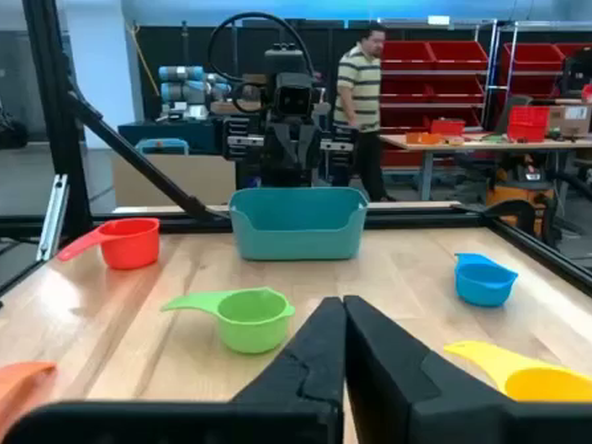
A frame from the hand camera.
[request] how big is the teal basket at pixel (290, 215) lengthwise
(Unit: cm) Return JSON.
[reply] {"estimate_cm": 17.6}
